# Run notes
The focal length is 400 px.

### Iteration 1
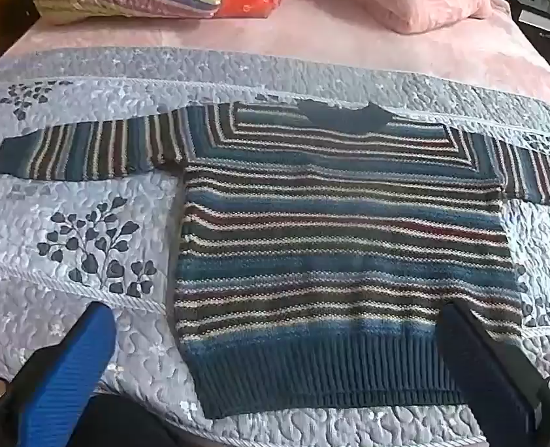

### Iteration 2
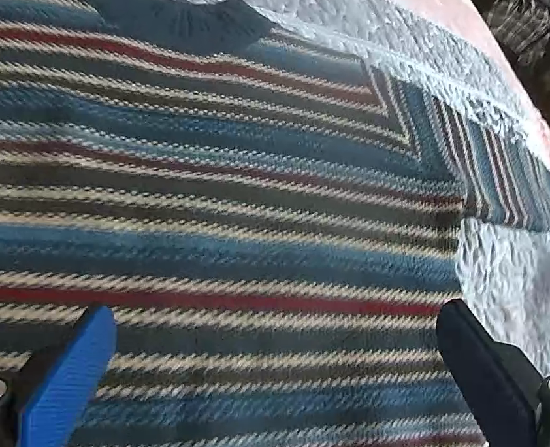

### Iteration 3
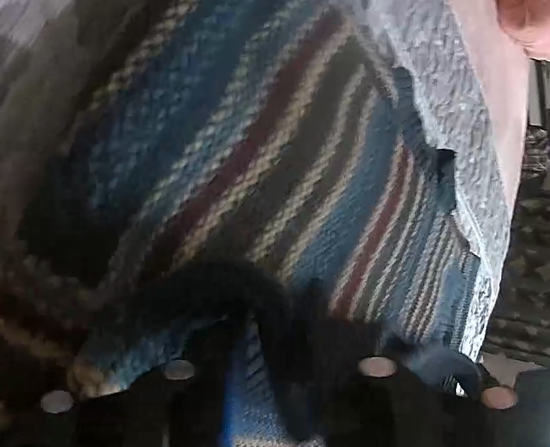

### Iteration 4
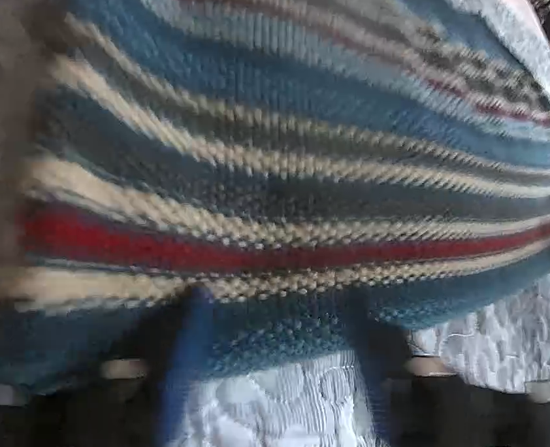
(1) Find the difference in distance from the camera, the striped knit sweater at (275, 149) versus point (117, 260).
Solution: From the viewpoint, the striped knit sweater at (275, 149) is farther than point (117, 260) by approximately 2.0 inches.
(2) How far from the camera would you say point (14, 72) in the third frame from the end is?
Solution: Point (14, 72) in the third frame from the end is at a depth of 9.0 inches.
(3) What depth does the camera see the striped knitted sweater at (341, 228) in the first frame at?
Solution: In camera coordinates, the striped knitted sweater at (341, 228) in the first frame has a depth of 22.5 inches.
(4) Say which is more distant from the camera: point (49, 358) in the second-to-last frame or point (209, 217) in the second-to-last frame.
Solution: Of the pair point (49, 358) in the second-to-last frame and point (209, 217) in the second-to-last frame, the one farther out is point (209, 217) in the second-to-last frame.
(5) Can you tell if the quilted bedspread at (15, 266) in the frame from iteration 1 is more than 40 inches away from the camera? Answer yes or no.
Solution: no
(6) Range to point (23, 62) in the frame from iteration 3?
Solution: The distance between the lens and point (23, 62) in the frame from iteration 3 is 3.3 inches.
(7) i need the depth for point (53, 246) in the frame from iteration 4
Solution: Point (53, 246) in the frame from iteration 4 appears at a camera distance of 3.9 inches.
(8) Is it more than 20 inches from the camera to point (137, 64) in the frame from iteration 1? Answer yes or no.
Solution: yes
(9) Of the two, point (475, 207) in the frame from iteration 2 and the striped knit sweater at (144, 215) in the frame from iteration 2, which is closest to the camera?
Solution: Comparing point (475, 207) in the frame from iteration 2 with the striped knit sweater at (144, 215) in the frame from iteration 2, the nearer to the camera is the striped knit sweater at (144, 215) in the frame from iteration 2.
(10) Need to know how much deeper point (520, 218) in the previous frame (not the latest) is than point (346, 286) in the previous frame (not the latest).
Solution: Point (520, 218) in the previous frame (not the latest) sits deeper in the scene than point (346, 286) in the previous frame (not the latest), by 85.1 inches.
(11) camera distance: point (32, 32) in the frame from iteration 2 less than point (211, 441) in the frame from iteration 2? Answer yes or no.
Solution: no
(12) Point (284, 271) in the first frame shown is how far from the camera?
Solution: In camera coordinates, point (284, 271) in the first frame shown has a depth of 20.7 inches.
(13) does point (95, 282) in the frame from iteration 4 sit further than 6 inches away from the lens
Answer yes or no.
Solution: no
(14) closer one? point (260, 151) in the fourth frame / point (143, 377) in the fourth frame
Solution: Weighing point (260, 151) in the fourth frame against point (143, 377) in the fourth frame for camera distance, the nearer is point (143, 377) in the fourth frame.
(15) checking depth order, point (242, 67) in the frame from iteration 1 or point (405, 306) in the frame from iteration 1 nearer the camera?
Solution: Of point (405, 306) in the frame from iteration 1 and point (242, 67) in the frame from iteration 1, the one nearer the lens is point (405, 306) in the frame from iteration 1.
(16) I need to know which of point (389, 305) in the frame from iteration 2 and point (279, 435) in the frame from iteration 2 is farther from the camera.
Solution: Ranking point (389, 305) in the frame from iteration 2 and point (279, 435) in the frame from iteration 2 by depth, the farther comes out as point (389, 305) in the frame from iteration 2.
